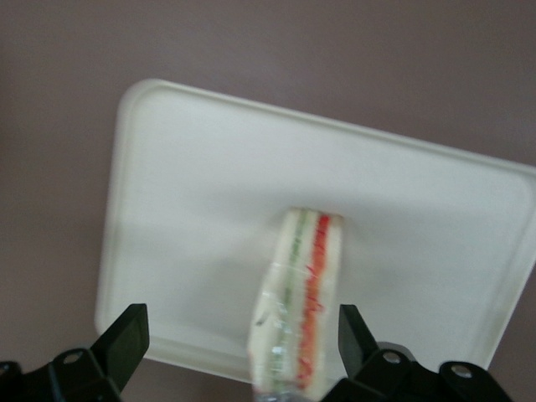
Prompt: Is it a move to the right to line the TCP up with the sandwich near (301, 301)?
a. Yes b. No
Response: a. Yes

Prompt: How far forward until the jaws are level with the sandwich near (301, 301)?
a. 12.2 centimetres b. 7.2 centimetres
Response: b. 7.2 centimetres

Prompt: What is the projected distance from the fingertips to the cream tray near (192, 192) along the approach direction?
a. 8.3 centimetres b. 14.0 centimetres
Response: b. 14.0 centimetres

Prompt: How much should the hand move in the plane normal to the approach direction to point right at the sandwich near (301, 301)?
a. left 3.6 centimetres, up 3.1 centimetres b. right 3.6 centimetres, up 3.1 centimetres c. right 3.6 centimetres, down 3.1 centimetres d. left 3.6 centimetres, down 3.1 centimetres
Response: c. right 3.6 centimetres, down 3.1 centimetres

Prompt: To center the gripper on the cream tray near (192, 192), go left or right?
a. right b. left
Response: b. left

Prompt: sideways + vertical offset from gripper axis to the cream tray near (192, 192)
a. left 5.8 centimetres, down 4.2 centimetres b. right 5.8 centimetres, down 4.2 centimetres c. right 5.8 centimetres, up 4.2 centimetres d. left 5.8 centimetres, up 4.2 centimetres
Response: d. left 5.8 centimetres, up 4.2 centimetres

